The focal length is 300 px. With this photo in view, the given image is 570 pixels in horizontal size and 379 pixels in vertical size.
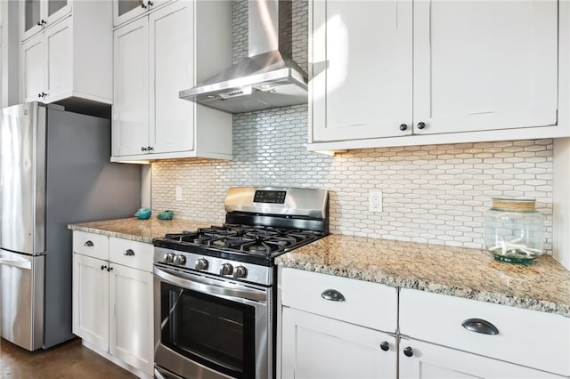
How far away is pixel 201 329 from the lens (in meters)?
1.60

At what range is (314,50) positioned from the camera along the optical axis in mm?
1623

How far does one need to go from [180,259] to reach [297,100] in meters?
1.19

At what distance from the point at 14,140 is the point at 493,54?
3124 millimetres

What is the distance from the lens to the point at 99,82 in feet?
8.14

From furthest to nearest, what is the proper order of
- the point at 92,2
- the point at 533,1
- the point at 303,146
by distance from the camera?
1. the point at 92,2
2. the point at 303,146
3. the point at 533,1

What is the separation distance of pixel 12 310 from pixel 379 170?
9.64ft

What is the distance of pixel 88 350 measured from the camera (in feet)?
7.50

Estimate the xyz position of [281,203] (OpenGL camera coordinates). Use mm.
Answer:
(-21, -93, -2027)

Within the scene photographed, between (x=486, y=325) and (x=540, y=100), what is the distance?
0.84 metres

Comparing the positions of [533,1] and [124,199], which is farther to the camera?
[124,199]

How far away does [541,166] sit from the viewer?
4.49ft

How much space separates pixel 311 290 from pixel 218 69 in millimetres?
1763

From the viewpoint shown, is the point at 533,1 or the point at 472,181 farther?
the point at 472,181

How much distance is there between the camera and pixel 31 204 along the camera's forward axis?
221 cm

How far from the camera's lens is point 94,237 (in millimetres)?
2160

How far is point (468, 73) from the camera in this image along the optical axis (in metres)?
1.25

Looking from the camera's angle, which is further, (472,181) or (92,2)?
(92,2)

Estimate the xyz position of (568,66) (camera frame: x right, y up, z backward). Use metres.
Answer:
(1.01, 0.44, -1.08)

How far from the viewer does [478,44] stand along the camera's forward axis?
1.24 metres

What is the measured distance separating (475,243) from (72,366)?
2667mm

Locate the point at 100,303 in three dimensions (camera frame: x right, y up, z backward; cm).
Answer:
(-130, -81, -213)

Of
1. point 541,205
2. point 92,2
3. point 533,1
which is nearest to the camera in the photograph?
point 533,1
